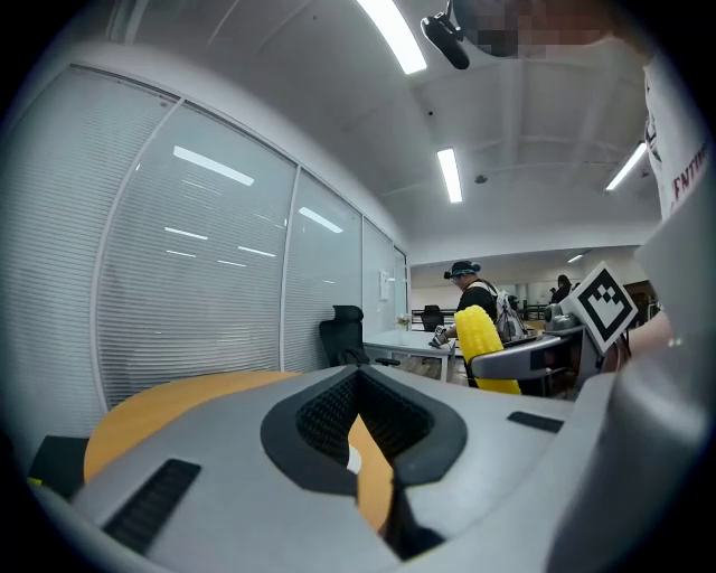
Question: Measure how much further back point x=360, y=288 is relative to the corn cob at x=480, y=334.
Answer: 1.84 m

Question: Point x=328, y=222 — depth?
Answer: 1.59 m

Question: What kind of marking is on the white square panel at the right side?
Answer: A black-and-white square marker pattern

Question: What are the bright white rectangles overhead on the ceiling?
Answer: Ceiling lights

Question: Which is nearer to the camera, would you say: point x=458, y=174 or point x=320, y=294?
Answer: Point x=320, y=294

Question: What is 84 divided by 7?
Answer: 12

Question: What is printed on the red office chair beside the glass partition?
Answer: The chair there is black, not red

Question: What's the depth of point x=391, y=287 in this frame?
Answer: 2.83 m

